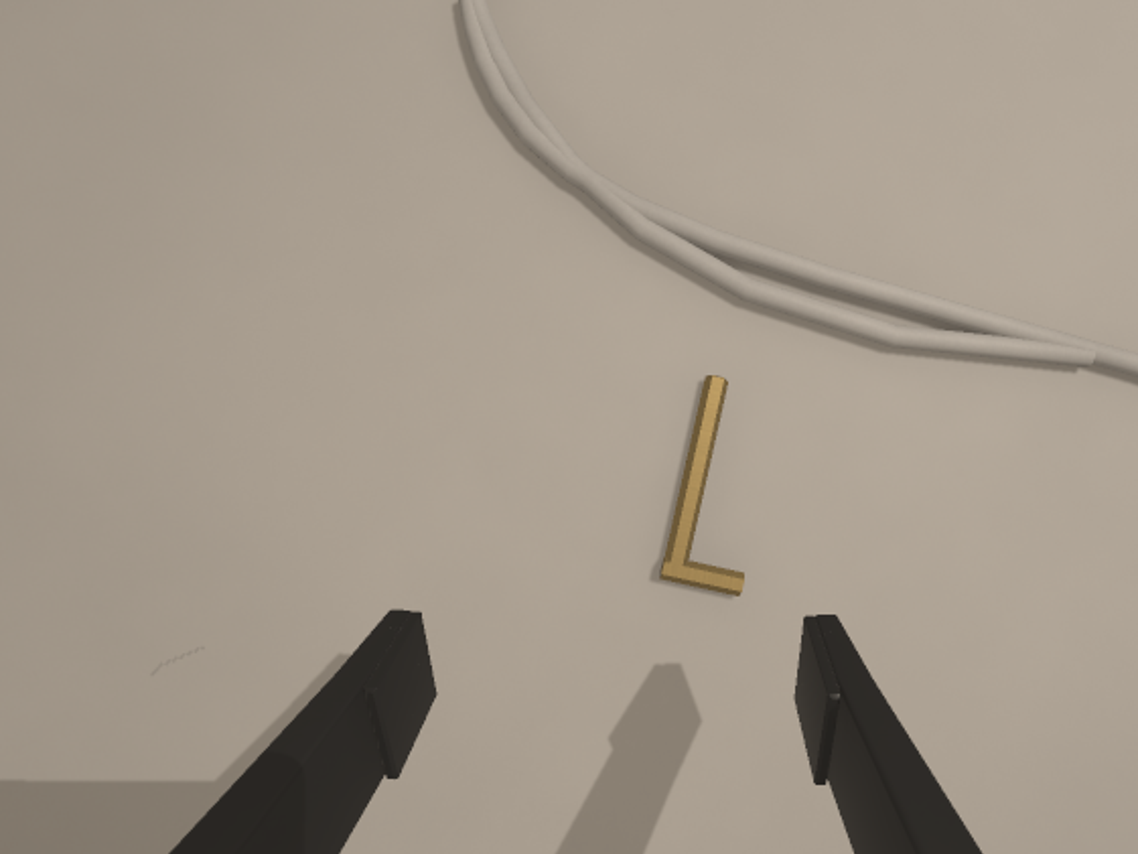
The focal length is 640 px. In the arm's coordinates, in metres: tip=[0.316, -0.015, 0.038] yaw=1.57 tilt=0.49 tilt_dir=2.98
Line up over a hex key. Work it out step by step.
Hex key: pixel (692, 502)
Going straight down, the gripper lands at: (614, 619)
Offset right in the picture ≈ 0.019 m
Offset up in the picture ≈ 0.029 m
Picture right, in the arm's axes = (cos(yaw), sin(yaw)) = (cos(1.57), sin(1.57)) = (0.001, 1.000)
Picture up, in the arm's axes = (-sin(yaw), cos(yaw)) = (-1.000, 0.001)
Move = offset right · picture right + offset up · picture up = 0.019 · (0.001, 1.000) + 0.029 · (-1.000, 0.001) = (-0.029, 0.019) m
New position = tip + move = (0.316, -0.015) + (-0.029, 0.019) = (0.287, 0.004) m
Distance to move = √((-0.029)² + 0.019²) = 0.035 m
Lined up before the move (within 0.02 m)? 0.035 ≥ 0.02, so no
